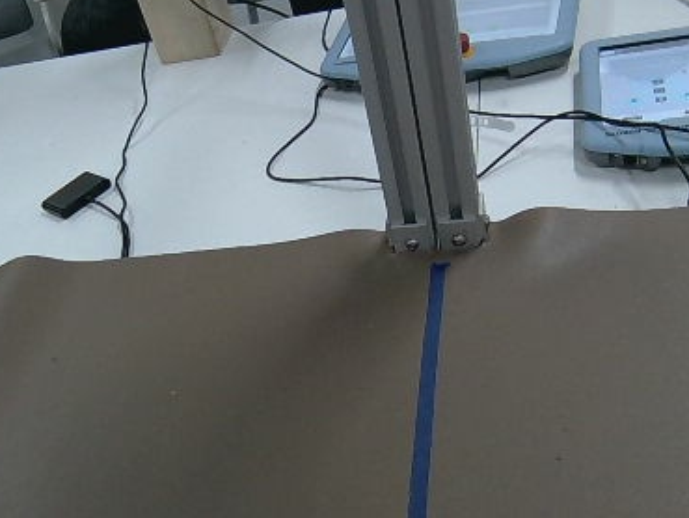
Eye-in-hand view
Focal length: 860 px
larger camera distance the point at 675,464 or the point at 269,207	the point at 269,207
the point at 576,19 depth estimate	1022 millimetres
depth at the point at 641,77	895 millimetres
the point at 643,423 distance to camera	468 millimetres
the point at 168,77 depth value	1227 millimetres
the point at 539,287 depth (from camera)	569 millimetres
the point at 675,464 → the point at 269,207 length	557 millimetres
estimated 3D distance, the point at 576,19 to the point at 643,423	670 millimetres
